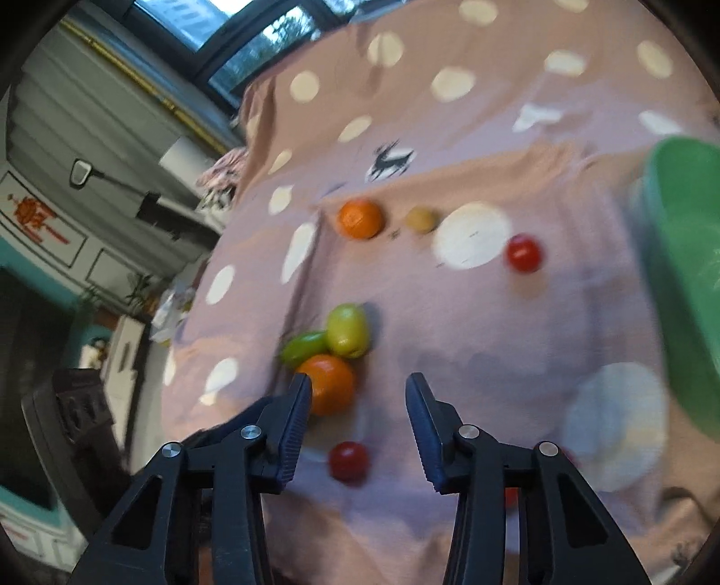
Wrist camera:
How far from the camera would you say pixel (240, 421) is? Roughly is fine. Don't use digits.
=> one hundred forty-eight millimetres
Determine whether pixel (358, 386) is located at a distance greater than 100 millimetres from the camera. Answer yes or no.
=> yes
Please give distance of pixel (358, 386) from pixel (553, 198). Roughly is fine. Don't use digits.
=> two hundred seventeen millimetres
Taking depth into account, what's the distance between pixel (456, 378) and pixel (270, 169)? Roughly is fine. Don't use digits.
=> five hundred eighty-seven millimetres
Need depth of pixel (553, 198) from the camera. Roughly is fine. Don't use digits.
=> one hundred sixty-nine millimetres
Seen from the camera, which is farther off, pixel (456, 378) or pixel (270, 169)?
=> pixel (270, 169)
